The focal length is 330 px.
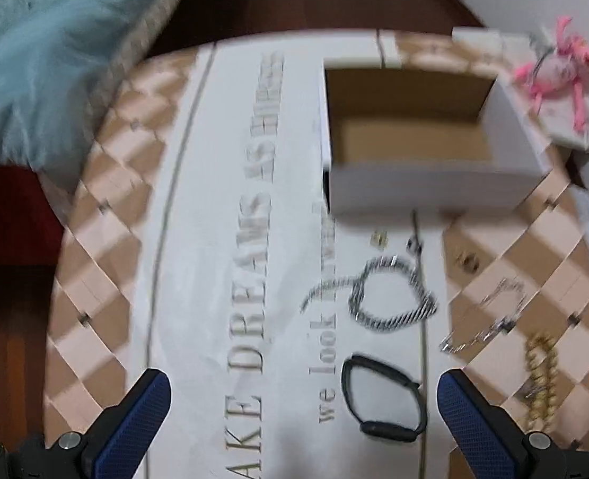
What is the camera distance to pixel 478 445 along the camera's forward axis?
0.07 meters

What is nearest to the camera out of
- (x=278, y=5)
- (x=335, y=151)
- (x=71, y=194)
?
(x=335, y=151)

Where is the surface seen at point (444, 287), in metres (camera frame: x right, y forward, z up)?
(0.120, 0.241, -0.036)

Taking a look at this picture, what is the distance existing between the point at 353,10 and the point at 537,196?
1308 millimetres

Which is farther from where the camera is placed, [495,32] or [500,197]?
[495,32]

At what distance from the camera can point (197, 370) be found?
0.23 m

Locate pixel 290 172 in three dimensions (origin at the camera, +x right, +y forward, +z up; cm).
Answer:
(-0.4, 29.8, 6.2)

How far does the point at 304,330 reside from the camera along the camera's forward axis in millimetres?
240

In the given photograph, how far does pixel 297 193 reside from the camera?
288mm

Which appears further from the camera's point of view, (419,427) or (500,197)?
(500,197)

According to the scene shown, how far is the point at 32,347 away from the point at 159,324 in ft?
2.98

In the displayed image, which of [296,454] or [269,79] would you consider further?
[269,79]

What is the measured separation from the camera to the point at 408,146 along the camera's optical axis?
295 mm

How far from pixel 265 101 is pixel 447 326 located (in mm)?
290

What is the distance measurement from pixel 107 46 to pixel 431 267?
58.5cm

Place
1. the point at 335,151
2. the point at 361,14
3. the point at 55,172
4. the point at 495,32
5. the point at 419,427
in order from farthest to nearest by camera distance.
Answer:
the point at 361,14 > the point at 495,32 > the point at 55,172 > the point at 335,151 > the point at 419,427

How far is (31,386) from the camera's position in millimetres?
691

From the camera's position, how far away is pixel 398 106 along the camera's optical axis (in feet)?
0.98

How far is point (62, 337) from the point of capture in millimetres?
258

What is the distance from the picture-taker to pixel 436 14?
112.4 centimetres

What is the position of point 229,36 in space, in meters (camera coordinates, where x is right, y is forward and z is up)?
(-0.265, 1.135, 0.840)

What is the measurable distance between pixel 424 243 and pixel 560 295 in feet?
0.48

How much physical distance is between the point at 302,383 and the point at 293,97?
287 mm
